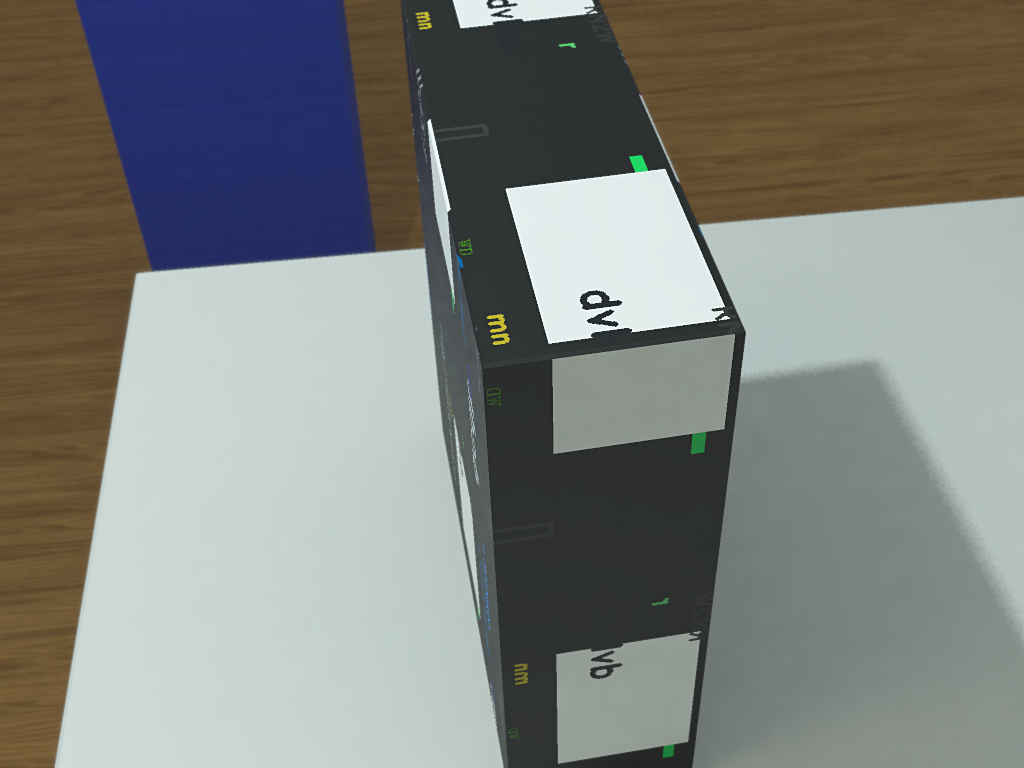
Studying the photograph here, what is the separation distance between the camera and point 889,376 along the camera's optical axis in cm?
54.8

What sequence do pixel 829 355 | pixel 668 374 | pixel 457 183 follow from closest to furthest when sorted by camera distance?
1. pixel 668 374
2. pixel 457 183
3. pixel 829 355

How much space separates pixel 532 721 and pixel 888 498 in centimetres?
18.8

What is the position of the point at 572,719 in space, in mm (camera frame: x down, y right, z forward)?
(98, 18, 387)

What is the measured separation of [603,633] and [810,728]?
112 mm

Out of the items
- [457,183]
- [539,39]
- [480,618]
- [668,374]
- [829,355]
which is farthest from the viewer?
[829,355]

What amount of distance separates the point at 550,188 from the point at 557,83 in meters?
0.048

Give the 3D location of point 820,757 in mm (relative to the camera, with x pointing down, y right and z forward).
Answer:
(120, 99, 425)

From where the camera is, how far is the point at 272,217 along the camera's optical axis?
1.737 metres

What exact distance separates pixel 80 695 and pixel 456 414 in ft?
0.543

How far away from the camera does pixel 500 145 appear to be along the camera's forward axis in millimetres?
342

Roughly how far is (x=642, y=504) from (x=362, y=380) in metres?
0.253

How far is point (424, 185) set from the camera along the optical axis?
0.412 m

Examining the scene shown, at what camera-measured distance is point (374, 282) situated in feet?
1.975

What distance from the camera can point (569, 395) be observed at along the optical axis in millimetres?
294

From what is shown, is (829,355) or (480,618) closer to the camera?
(480,618)

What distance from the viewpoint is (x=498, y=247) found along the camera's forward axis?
0.312 m

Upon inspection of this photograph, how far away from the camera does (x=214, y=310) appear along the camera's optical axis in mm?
591

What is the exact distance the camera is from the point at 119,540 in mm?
498

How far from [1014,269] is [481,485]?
354 mm

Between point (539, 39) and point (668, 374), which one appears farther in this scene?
point (539, 39)

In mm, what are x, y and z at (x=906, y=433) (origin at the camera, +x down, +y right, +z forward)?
(20, 156, 525)

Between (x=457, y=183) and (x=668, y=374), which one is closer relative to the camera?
(x=668, y=374)
